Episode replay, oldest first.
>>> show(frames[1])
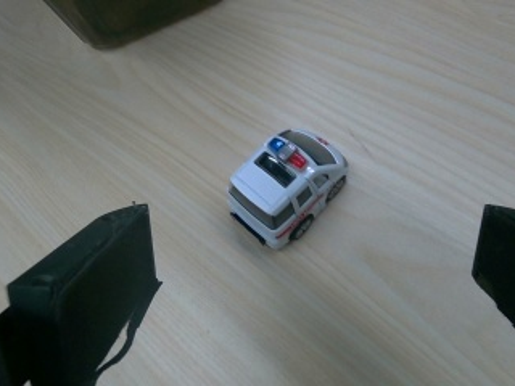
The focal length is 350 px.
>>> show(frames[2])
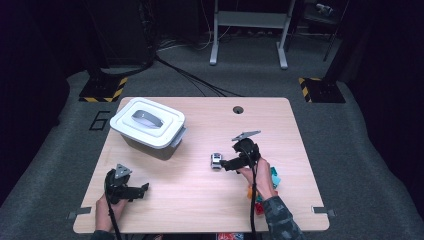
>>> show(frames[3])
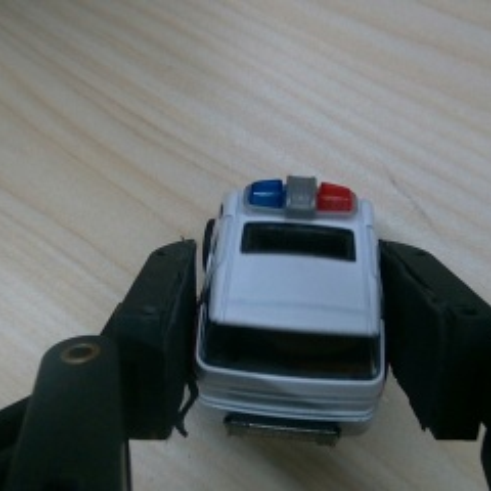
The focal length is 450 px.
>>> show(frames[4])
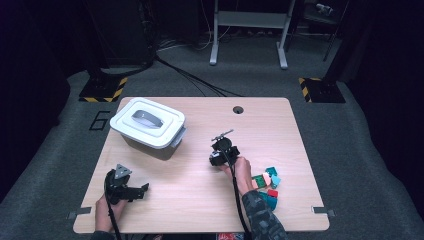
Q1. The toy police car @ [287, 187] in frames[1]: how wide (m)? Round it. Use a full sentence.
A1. The toy police car @ [287, 187] in frames[1] measures 0.06 m across.

